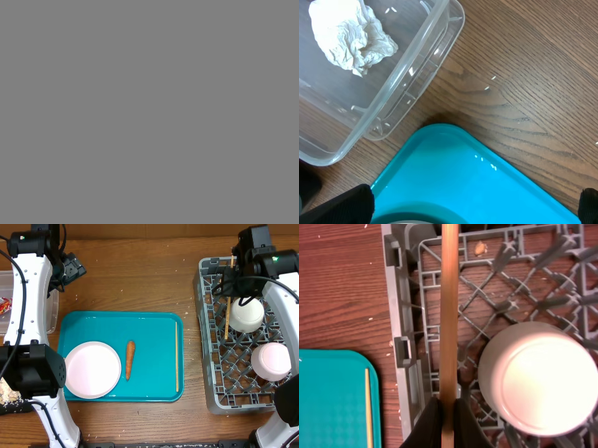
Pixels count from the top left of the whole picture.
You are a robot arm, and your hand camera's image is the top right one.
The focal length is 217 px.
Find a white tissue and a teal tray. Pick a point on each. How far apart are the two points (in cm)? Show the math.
White tissue: at (351, 33), depth ≈ 21.0 cm
Teal tray: at (516, 198), depth ≈ 28.8 cm
Gap in the image plane ≈ 26.0 cm
Depth gap = 28.8 - 21.0 = 7.8 cm
Distance = √(gap in the image plane² + depth gap²) = √(26.0² + 7.8²) = 27.1 cm
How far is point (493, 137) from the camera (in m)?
0.276
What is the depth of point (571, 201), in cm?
29.6
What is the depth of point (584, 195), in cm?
9.2
